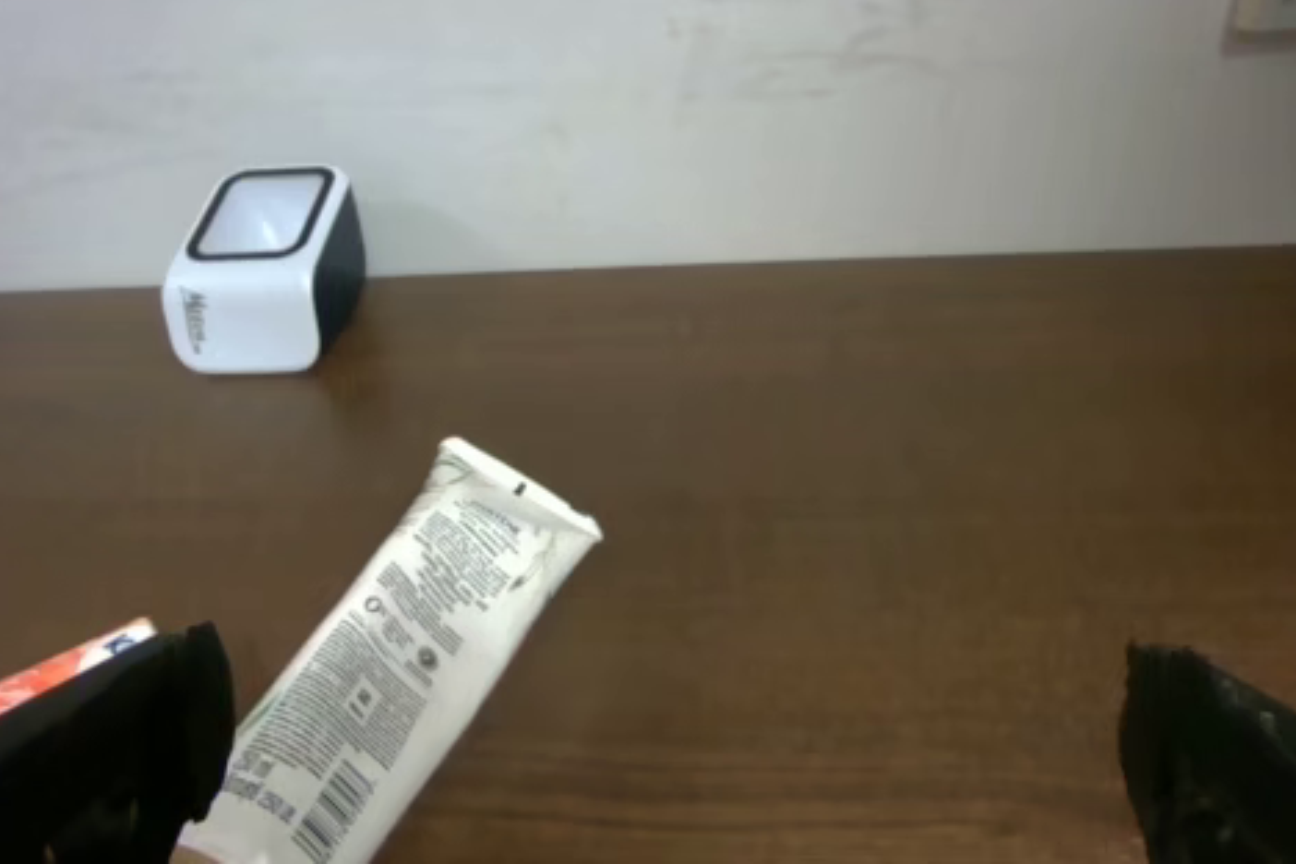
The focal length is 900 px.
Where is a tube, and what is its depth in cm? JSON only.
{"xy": [364, 713], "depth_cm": 25.9}
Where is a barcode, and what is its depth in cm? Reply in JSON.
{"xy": [325, 823], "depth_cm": 23.5}
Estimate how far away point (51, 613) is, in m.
0.36
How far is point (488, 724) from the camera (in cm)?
30.1
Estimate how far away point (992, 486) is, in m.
0.40
